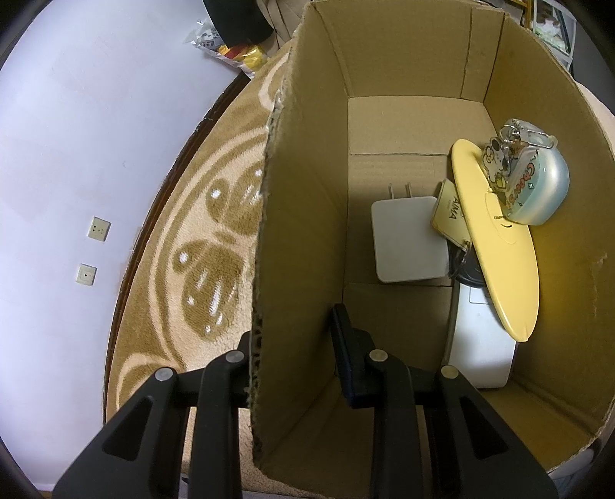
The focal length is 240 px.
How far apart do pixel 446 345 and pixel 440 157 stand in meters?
0.134

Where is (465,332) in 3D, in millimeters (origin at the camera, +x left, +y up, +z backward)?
(-94, -48, -109)

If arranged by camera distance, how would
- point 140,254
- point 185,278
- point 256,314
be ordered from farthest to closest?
1. point 140,254
2. point 185,278
3. point 256,314

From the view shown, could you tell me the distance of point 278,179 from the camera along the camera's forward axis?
0.231 feet

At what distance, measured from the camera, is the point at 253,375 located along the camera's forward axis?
6.1 centimetres

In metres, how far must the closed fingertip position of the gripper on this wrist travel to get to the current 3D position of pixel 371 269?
0.054

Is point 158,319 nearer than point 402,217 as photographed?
No

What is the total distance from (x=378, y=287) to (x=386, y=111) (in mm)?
148

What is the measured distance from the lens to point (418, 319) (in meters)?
0.133

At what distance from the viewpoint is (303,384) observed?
0.093 metres

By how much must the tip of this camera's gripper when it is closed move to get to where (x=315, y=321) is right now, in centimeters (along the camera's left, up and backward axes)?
(-0.5, 0.2, 2.5)

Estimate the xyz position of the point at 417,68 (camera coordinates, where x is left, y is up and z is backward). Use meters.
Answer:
(-0.092, 0.148, -0.134)

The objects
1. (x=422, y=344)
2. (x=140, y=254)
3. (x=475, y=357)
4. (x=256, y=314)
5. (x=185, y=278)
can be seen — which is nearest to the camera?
(x=256, y=314)

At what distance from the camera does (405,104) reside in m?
0.167

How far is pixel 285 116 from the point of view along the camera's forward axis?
0.236ft

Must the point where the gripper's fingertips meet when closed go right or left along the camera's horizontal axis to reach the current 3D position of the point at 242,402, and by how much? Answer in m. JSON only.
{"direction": "left", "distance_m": 0.020}

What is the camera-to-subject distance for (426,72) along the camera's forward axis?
135 mm

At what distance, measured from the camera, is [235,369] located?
71mm

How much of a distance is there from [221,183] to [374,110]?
0.172 metres

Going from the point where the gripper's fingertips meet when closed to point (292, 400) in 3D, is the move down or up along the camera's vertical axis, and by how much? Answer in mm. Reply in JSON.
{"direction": "down", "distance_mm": 27}

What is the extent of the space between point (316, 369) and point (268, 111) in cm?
27.1

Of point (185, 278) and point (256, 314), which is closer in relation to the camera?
point (256, 314)

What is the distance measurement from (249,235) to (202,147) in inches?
6.74

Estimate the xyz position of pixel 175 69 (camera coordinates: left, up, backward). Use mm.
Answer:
(523, 737, -643)

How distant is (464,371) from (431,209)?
101 mm

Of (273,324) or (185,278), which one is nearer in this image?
(273,324)

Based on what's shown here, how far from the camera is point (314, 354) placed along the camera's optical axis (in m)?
0.105
